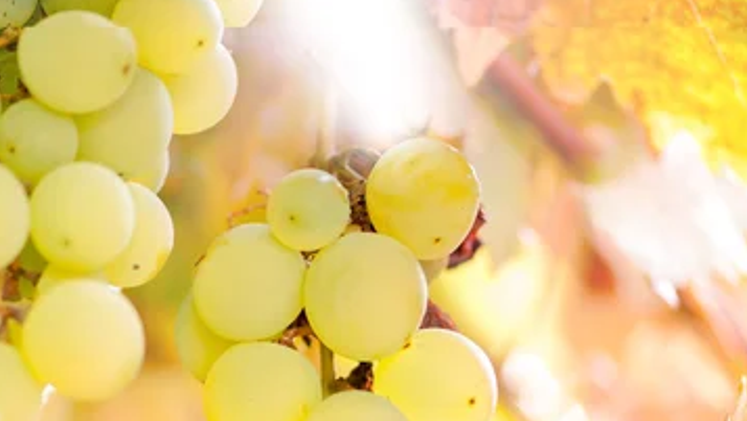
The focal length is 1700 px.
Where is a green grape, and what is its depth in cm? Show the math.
Pixel: (365, 296)
Edges: (363, 361), (367, 233)
Span in the image = sqrt((367 - 363)**2 + (361 - 233)**2) = 128 px
True span ~ 1.7 cm
Depth = focal length * true span / span in the image = 1700 * 1.7 / 128 = 22.6 cm
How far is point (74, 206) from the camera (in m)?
0.21
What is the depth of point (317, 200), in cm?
23.5
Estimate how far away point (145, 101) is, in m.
0.23
